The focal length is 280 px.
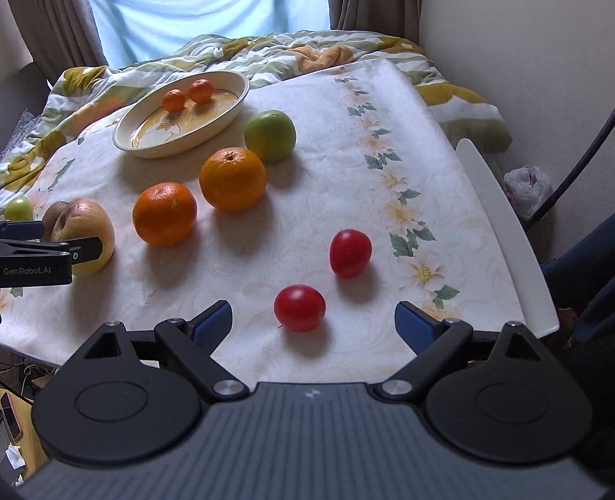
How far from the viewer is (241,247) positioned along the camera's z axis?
22.4 cm

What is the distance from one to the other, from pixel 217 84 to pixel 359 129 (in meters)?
0.24

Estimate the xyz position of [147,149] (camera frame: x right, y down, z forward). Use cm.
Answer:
(-17.8, -9.5, 26.6)

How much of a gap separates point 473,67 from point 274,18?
105.0 cm

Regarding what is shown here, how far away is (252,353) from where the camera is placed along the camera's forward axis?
0.571 ft

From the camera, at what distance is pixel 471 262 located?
194 millimetres

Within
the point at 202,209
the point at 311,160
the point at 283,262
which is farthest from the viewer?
the point at 311,160

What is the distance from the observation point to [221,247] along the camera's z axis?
225 millimetres

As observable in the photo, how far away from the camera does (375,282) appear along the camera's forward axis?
19.9cm

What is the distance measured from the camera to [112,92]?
736mm

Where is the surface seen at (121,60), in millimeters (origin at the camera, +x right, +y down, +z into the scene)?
(-1120, -1042, 1177)

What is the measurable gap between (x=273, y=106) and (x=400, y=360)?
32.7 cm

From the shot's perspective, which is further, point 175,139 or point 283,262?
point 175,139

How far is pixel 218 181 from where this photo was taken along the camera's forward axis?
21.8cm

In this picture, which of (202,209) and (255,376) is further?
(202,209)

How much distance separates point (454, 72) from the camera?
0.89 m

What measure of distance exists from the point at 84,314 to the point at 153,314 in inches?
3.28

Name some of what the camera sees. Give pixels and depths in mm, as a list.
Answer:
- red cherry tomato (299, 307): 172 mm
- bench (307, 127): 313 mm
